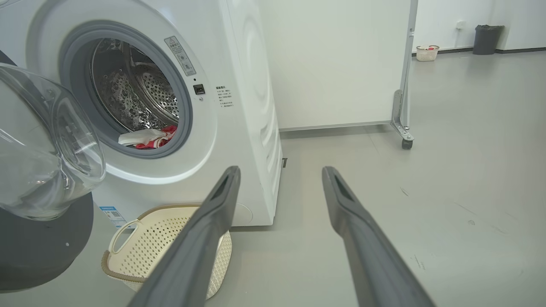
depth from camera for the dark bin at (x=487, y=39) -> In this image, the depth of the dark bin at (x=487, y=39) is roughly 2.06 m.
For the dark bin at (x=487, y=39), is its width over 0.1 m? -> yes
